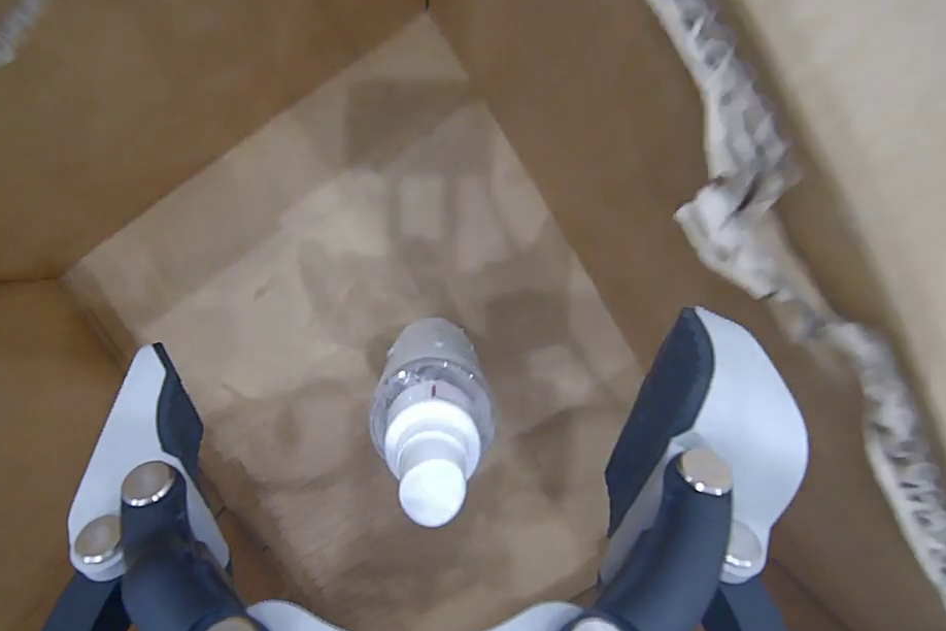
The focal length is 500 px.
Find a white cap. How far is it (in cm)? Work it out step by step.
Pixel: (432, 442)
Edges: (432, 399), (432, 526)
Size in pixels = 526 - 399 = 127 px
Real size: about 3.0 cm
Depth = focal length * real size / size in pixels = 500 * 3.0 / 127 = 11.8 cm
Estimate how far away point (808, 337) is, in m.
0.104
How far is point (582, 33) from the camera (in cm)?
11.9
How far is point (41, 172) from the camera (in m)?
0.157
